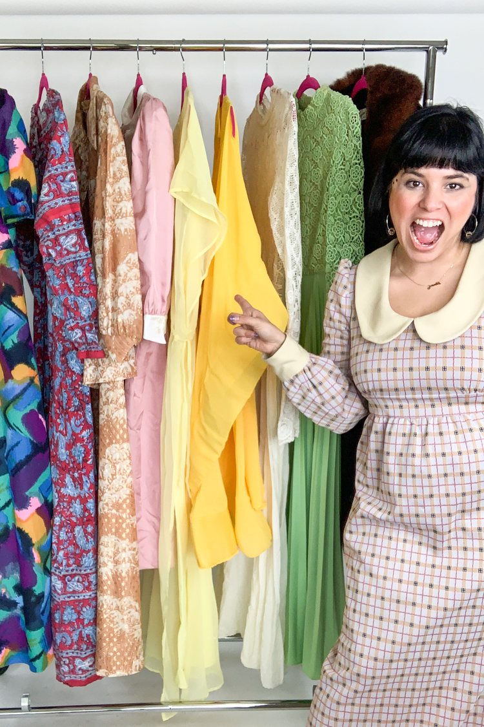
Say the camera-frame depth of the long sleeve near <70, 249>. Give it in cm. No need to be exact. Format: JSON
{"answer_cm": 209}
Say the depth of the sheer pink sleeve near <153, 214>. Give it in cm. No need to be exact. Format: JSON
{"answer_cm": 211}
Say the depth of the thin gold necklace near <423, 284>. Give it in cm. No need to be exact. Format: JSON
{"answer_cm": 209}
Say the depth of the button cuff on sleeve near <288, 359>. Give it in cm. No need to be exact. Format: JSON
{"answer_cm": 212}
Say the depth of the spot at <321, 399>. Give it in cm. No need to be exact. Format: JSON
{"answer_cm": 216}
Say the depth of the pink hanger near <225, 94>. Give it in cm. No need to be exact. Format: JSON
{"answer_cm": 223}
